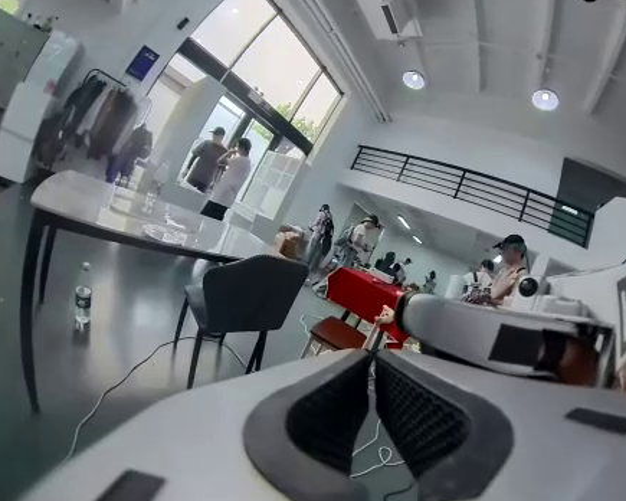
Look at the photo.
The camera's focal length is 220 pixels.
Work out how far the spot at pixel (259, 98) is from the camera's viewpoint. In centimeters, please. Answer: 379.2 cm.
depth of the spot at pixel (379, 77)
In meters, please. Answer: 4.770 m.
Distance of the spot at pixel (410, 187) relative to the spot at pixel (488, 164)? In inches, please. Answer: 77.4 in.
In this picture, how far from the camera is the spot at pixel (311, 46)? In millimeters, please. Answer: 3756 mm.
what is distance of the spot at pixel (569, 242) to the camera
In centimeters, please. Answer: 227.2 cm.
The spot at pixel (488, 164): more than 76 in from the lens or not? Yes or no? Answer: Yes.
